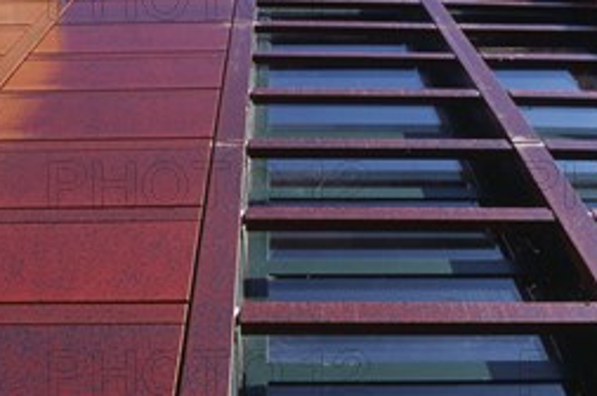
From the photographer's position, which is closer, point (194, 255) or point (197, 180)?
point (194, 255)

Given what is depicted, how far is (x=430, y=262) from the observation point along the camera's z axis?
5355 millimetres

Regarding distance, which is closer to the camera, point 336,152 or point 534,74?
point 336,152

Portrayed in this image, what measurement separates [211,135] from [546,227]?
107 inches

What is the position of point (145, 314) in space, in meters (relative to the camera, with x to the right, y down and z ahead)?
(-0.86, 0.65, 4.25)

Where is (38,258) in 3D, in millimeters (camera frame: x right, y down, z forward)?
(-1614, 377, 4737)

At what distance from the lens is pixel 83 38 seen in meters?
8.62

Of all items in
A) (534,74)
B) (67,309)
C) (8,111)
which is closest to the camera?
(67,309)

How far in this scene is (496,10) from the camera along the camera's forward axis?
10.1 meters

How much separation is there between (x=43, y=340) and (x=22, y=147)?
2.57 metres

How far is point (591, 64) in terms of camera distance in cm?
835

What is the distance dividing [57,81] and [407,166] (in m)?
3.47

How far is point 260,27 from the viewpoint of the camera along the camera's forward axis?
9.11 meters

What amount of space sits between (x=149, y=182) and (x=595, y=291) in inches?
122

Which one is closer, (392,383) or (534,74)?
(392,383)

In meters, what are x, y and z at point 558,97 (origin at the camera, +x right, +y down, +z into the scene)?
(2.36, -0.90, 7.18)

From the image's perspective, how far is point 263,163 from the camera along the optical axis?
6.32 m

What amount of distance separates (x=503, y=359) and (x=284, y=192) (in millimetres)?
2271

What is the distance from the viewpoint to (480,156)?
6339 mm

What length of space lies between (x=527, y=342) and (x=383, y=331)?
105 centimetres

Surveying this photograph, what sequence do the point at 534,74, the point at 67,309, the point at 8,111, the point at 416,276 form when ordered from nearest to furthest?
the point at 67,309 < the point at 416,276 < the point at 8,111 < the point at 534,74

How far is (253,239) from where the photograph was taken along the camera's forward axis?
5.37 metres

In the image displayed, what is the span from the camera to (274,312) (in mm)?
4223
